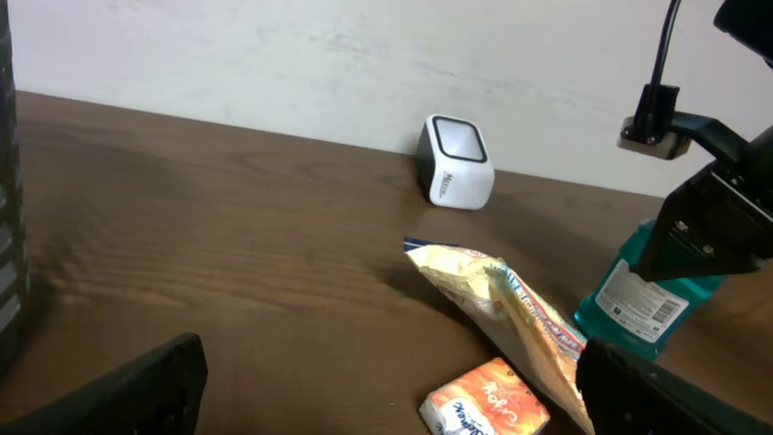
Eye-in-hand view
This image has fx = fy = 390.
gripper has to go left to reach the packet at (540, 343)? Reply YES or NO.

NO

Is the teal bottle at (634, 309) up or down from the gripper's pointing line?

Go down.

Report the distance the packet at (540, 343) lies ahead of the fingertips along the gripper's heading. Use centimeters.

Approximately 13.4 centimeters.

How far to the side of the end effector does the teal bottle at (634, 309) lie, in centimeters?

21.3 centimeters to the right, roughly.

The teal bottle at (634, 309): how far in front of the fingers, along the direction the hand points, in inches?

That'd be 7.8 inches.

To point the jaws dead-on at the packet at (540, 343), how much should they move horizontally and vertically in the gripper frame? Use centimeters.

Go 10.6 centimeters to the right and 12.5 centimeters down.

